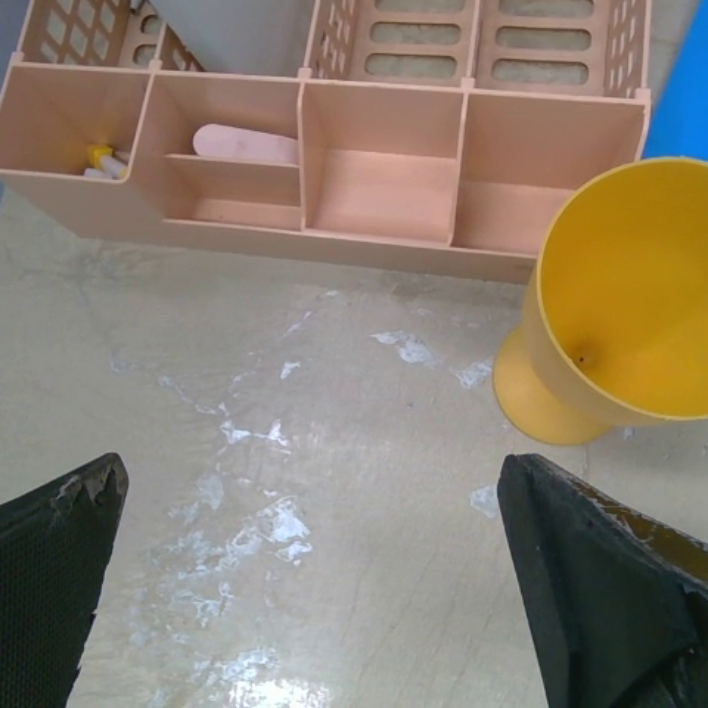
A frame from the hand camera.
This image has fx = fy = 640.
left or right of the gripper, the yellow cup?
right
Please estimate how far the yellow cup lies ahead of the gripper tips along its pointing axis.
10.5cm
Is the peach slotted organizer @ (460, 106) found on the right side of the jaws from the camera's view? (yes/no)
yes
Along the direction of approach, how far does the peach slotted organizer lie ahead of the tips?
21.8cm
